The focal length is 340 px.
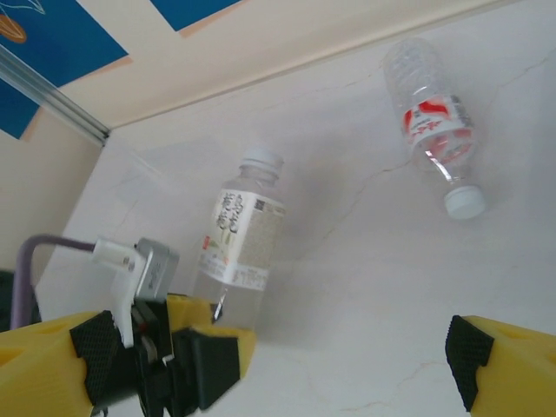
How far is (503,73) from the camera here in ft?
1.271

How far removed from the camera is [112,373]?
243mm

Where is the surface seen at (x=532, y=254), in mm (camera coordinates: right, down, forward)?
(221, 40, 292)

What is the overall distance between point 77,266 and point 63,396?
0.631 meters

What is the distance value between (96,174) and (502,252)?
2.504 feet

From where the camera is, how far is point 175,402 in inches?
9.75

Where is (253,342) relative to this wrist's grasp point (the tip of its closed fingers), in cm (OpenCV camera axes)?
(-2.1, 8.2, 20.1)

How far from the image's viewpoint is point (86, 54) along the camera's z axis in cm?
66.4

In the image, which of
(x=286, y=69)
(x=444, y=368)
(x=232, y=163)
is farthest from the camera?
(x=286, y=69)

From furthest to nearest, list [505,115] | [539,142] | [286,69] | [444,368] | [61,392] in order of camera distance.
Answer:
[286,69]
[505,115]
[539,142]
[444,368]
[61,392]

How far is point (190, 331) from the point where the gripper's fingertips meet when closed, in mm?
186

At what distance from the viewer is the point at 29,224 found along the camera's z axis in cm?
72.3

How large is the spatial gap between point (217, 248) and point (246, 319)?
0.223 feet

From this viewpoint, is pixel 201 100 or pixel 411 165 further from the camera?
pixel 201 100

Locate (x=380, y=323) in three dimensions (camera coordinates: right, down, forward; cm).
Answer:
(9.9, 11.0, 32.5)

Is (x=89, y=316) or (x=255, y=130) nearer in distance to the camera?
(x=89, y=316)

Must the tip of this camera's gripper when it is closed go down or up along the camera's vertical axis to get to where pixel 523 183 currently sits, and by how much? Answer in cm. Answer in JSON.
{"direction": "up", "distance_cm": 5.7}

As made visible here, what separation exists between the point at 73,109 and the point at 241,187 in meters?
0.707

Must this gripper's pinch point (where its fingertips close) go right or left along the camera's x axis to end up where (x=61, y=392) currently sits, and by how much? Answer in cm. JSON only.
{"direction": "left", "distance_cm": 4.8}

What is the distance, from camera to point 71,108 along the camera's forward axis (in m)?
0.803

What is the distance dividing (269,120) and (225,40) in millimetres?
171

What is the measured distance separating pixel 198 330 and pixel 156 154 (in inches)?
19.24

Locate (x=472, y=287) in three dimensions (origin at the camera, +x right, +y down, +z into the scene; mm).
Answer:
(174, 71, 302)

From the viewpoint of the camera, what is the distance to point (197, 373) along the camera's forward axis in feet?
0.825

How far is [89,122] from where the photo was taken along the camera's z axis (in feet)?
2.756

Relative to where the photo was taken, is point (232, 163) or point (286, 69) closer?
point (232, 163)

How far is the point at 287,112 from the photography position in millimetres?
537
